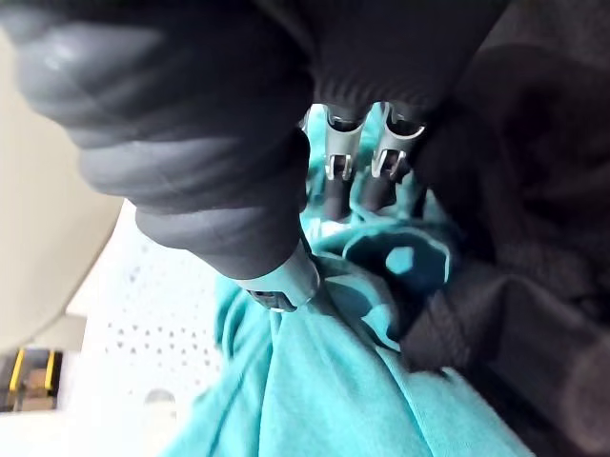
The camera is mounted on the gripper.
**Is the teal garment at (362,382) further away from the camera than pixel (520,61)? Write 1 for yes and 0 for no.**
0

